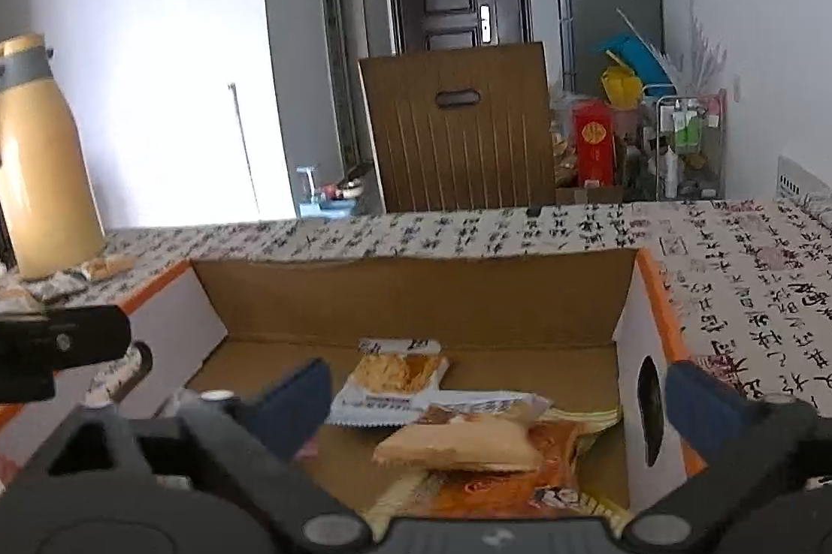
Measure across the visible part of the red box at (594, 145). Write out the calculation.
Actual span ≈ 30.0 cm
Edges: (591, 100), (598, 185)
Span in the image = √((598 - 591)² + (185 - 100)²) = 85 px
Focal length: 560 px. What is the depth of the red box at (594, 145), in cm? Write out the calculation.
Depth = focal length × actual span / span in the image = 560 × 30.0 / 85 = 197.6 cm
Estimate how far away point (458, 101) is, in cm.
113.9
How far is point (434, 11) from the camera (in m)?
4.44
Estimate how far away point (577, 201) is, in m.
1.76
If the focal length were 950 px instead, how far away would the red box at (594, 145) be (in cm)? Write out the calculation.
Depth = focal length × actual span / span in the image = 950 × 30.0 / 85 = 335.3 cm
